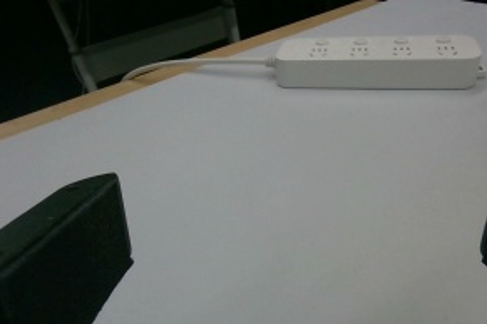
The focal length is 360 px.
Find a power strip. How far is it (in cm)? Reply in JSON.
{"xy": [384, 62], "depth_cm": 35.0}
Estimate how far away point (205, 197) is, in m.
0.266
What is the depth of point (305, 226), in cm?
23.4
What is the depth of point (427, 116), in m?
0.322
